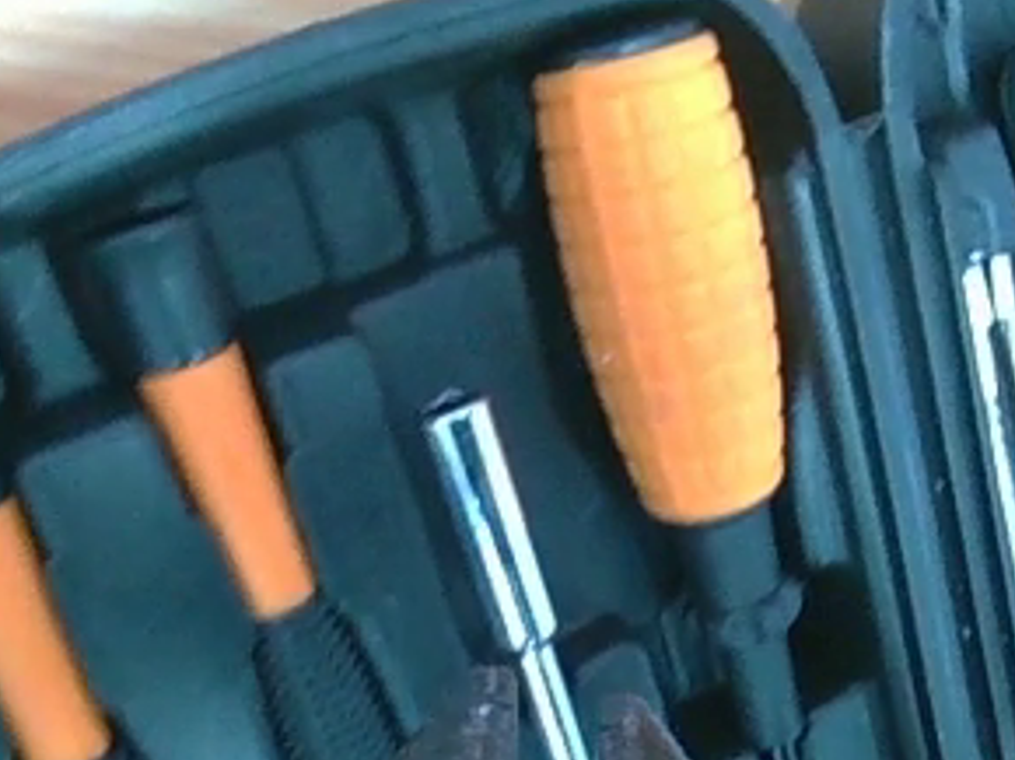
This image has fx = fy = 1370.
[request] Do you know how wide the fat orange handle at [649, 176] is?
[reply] 2.4cm
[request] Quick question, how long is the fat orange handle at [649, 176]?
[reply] 5.8cm
